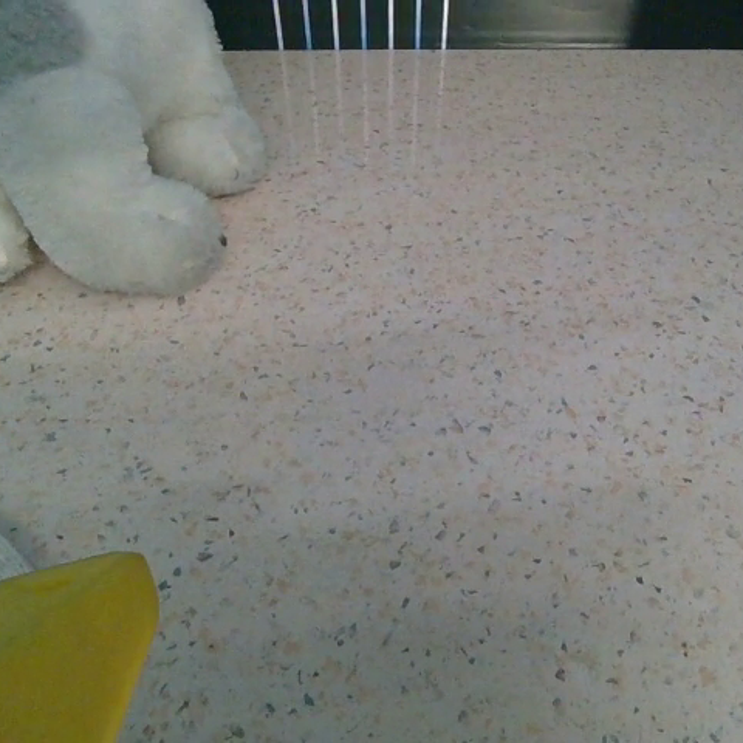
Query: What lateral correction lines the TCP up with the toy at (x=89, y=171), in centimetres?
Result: left 12.5 cm
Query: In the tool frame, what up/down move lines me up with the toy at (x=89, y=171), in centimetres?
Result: up 4.1 cm
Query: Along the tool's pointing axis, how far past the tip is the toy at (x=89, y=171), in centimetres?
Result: 14.3 cm
